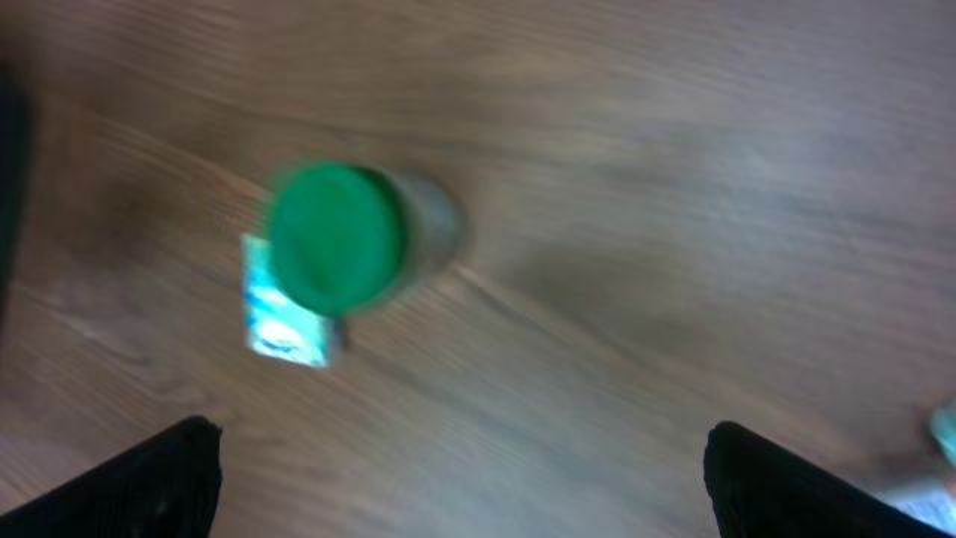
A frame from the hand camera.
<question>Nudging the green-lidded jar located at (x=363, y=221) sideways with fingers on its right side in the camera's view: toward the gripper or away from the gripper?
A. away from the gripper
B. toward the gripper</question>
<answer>A</answer>
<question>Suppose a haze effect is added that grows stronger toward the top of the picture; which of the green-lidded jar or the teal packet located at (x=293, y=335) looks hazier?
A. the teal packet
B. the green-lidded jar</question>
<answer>B</answer>
